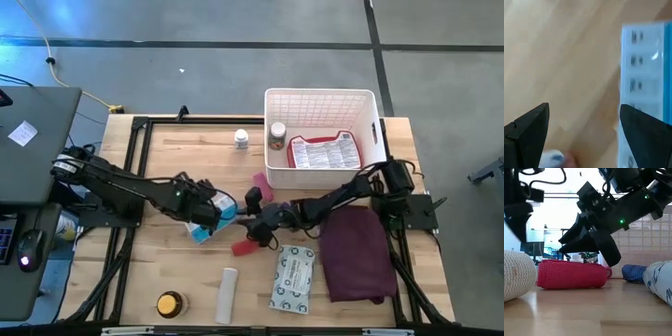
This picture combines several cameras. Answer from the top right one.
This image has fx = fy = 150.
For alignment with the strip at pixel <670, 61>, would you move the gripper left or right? Right
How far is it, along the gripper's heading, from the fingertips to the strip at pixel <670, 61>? 55 mm
